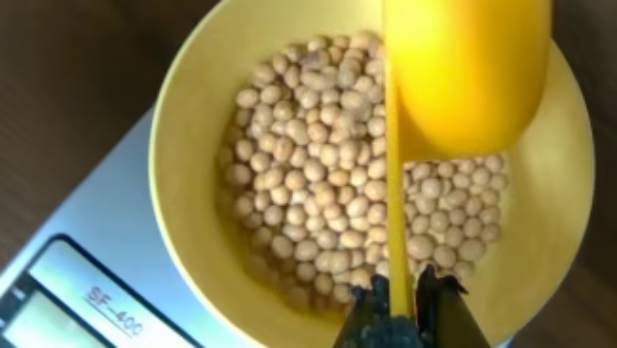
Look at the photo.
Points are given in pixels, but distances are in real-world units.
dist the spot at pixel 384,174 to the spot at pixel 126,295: 9.7 cm
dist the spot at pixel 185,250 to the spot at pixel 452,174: 8.8 cm
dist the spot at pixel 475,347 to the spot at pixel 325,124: 13.1 cm
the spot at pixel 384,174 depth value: 19.4 cm
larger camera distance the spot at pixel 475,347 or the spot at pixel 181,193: The spot at pixel 181,193
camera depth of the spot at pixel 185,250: 16.4 cm
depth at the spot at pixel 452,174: 20.0 cm
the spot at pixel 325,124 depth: 19.8 cm
